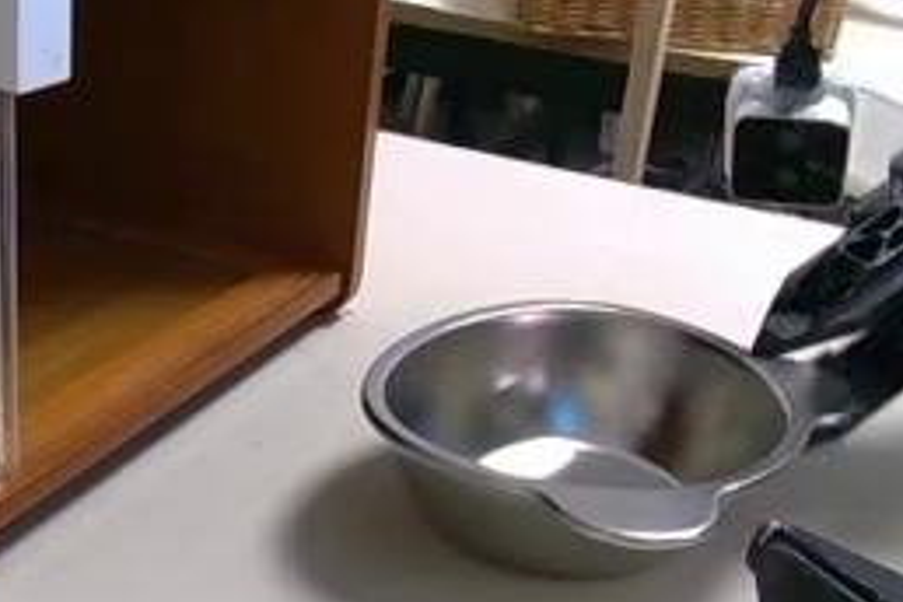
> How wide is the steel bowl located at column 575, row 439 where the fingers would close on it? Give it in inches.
4.5 in
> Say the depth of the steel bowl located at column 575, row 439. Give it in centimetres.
44.0 cm
